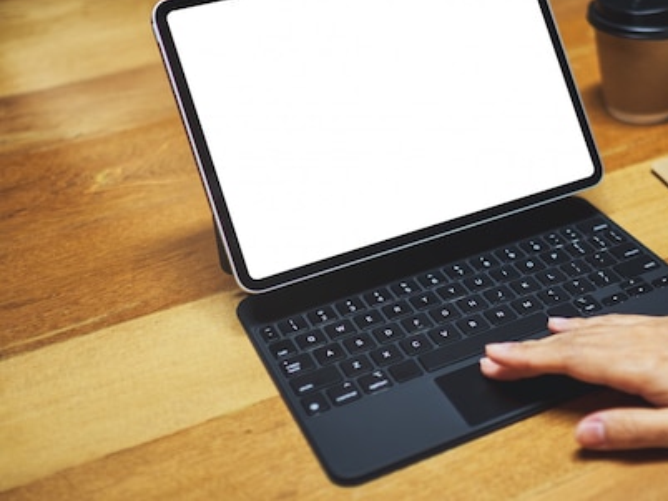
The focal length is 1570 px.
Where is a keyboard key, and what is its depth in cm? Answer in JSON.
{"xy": [479, 342], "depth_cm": 92.0}
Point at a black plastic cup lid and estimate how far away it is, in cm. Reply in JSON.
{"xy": [648, 9], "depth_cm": 110.5}
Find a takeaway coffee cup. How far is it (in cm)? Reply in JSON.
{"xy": [645, 45], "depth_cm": 111.4}
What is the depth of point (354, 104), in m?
0.973
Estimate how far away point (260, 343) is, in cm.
92.7
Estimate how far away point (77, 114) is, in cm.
118.3
